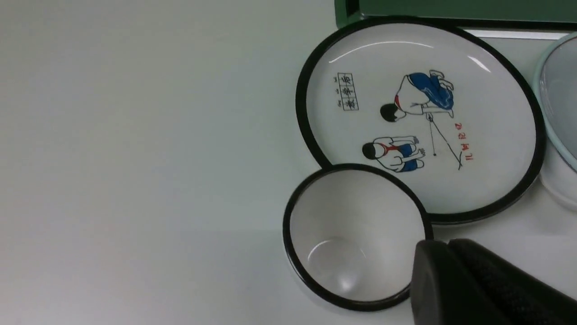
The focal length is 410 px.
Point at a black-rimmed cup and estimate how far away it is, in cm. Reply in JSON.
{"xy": [355, 222], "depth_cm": 25.9}
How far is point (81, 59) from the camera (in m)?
0.352
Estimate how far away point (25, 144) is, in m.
0.312
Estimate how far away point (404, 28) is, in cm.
35.5
